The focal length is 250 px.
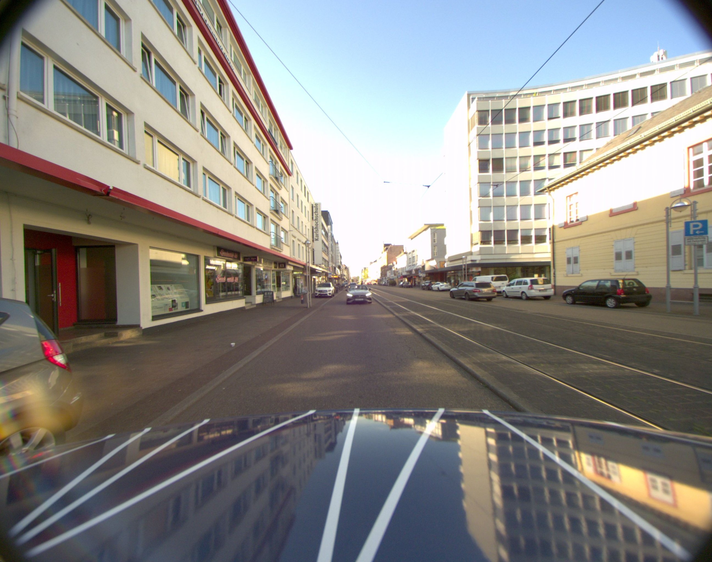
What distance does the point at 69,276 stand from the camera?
746 centimetres

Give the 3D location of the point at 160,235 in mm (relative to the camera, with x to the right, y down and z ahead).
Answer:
(-6624, -1617, 8386)

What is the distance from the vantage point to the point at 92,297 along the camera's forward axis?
810 cm

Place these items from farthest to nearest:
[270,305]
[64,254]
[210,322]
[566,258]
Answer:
1. [566,258]
2. [270,305]
3. [210,322]
4. [64,254]

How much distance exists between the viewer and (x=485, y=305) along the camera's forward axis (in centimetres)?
1500

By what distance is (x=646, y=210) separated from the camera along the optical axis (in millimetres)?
14021

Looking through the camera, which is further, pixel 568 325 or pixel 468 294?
pixel 468 294

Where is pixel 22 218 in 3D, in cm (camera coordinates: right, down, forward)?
(-665, -129, 497)

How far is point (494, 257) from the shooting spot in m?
33.3

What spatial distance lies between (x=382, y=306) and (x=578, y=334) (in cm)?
1013

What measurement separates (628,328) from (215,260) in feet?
53.2

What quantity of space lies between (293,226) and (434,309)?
19275 millimetres

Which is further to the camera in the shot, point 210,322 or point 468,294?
point 468,294

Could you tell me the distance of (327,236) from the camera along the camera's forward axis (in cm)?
6287

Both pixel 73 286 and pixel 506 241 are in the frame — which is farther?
pixel 506 241

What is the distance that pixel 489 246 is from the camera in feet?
109

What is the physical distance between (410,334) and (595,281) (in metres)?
17.7

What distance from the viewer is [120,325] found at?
24.8 ft

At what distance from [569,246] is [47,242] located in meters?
27.7

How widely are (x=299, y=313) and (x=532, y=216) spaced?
3402 centimetres

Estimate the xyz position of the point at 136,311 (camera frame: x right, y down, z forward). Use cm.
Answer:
(-668, 85, 756)

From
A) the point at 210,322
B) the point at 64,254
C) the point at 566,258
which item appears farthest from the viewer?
the point at 566,258

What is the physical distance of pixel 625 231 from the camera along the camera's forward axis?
1515 centimetres
